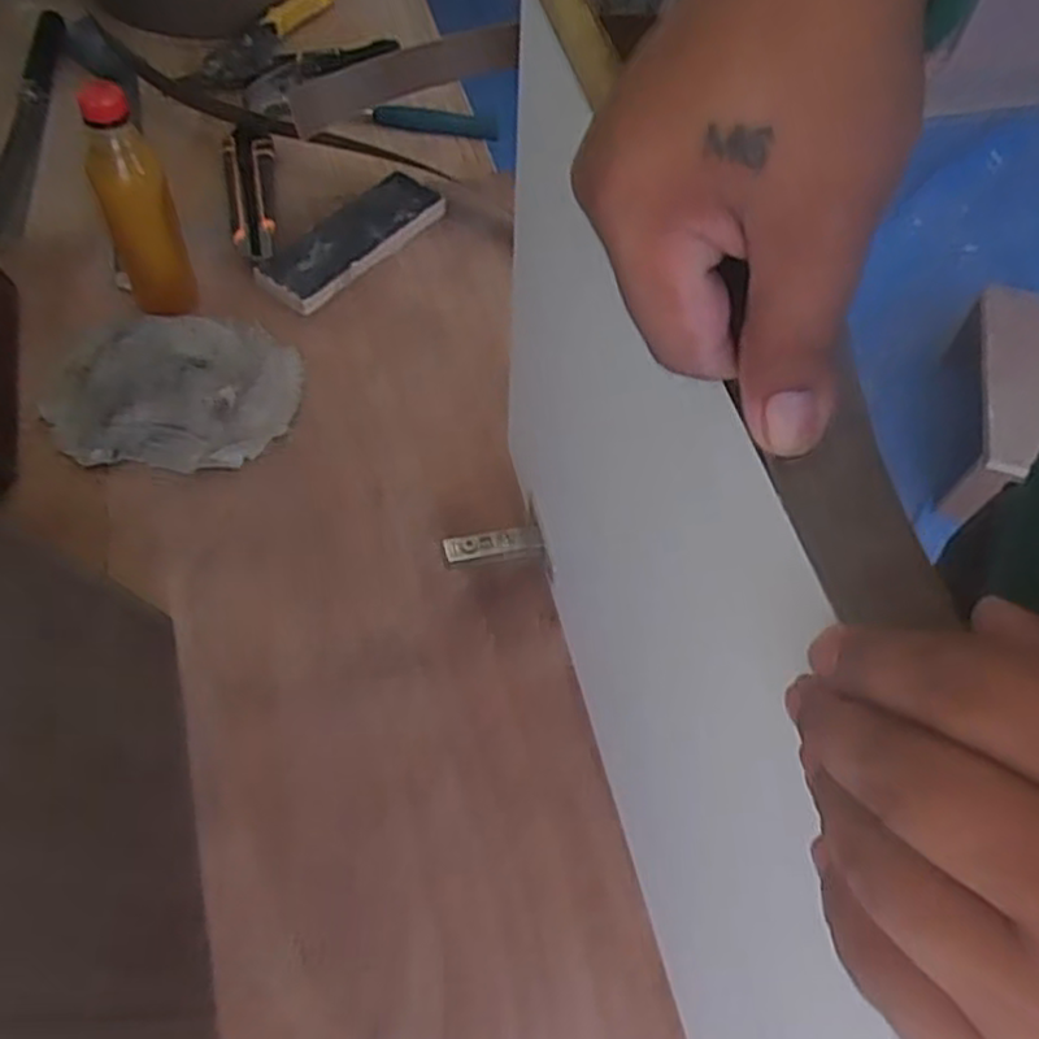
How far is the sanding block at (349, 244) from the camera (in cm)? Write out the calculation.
Edges: (274, 295), (432, 188)
True size ≈ 16.4 cm
Apparent size = sqrt((432 - 274)^2 + (295 - 188)^2) = 191 px
Focal length ≈ 890 px
Depth = focal length * true size / apparent size = 890 * 16.4 / 191 = 76.4 cm
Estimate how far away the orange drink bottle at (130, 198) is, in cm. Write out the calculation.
Edges: (92, 78), (174, 315)
True size ≈ 18.1 cm
Apparent size = sqrt((174 - 92)^2 + (315 - 78)^2) = 251 px
Depth = focal length * true size / apparent size = 890 * 18.1 / 251 = 64.2 cm
